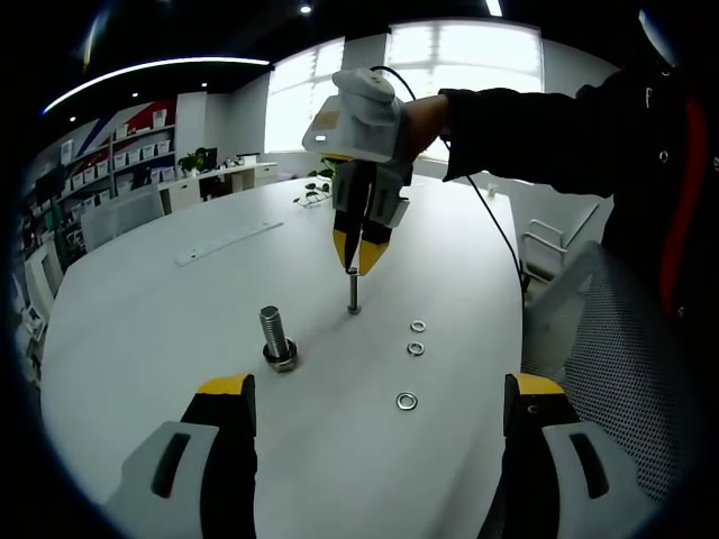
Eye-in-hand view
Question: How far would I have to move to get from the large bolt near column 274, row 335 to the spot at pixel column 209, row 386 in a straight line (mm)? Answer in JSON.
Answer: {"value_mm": 120}

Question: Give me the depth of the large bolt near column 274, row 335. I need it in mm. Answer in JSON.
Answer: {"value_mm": 194}

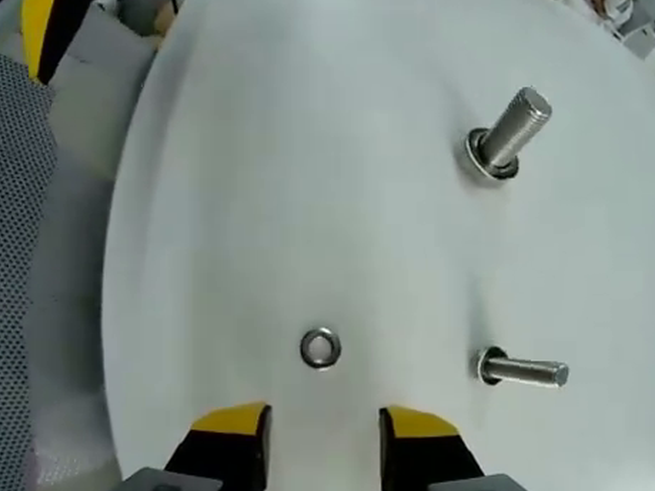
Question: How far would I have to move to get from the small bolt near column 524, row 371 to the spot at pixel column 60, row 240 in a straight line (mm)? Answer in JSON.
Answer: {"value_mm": 267}

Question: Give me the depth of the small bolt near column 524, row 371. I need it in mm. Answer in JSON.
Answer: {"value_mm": 98}

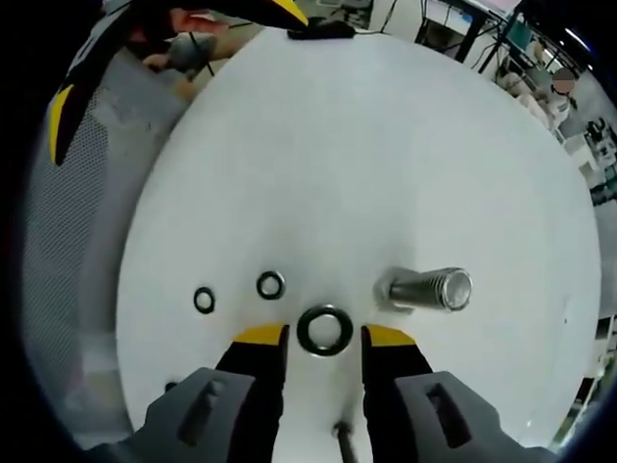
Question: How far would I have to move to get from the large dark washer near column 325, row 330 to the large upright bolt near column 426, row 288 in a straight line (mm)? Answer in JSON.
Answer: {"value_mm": 72}

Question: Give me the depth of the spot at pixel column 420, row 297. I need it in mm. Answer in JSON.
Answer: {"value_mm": 77}

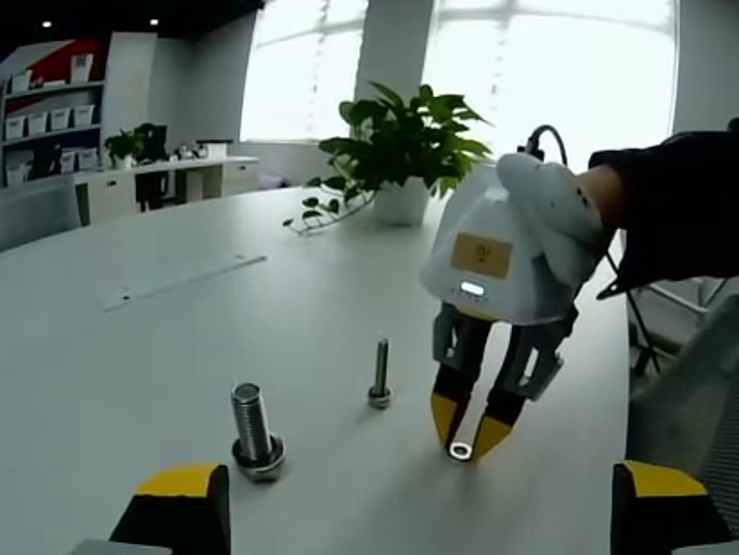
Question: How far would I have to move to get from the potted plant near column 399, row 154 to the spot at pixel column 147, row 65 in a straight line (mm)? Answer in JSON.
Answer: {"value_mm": 5656}

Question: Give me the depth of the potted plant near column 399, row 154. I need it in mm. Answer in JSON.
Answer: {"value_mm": 869}

